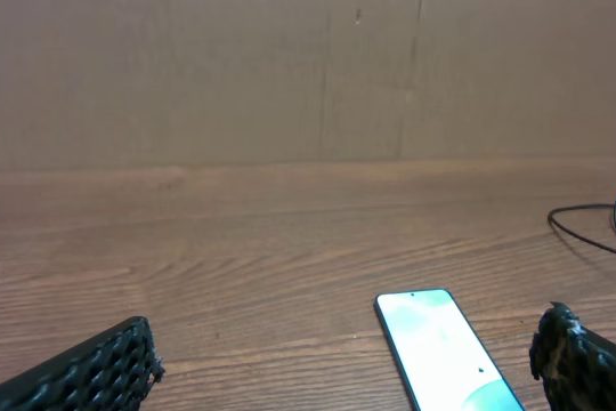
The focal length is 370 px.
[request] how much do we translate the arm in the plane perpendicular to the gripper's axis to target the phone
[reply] Right by 9.0 cm, then down by 16.6 cm.
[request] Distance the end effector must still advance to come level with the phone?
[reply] 12.2 cm.
